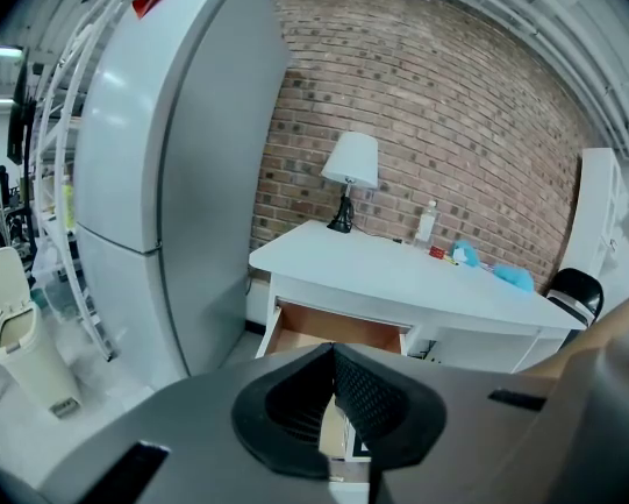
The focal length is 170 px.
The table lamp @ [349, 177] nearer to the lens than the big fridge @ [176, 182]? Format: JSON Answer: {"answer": false}
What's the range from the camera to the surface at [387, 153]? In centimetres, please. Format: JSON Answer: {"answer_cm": 69.2}
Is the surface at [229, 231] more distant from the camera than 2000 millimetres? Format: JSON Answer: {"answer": false}
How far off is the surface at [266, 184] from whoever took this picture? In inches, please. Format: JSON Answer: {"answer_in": 32.1}
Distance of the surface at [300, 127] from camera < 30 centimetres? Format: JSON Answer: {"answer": false}
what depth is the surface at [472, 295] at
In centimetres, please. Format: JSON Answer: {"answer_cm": 31.3}
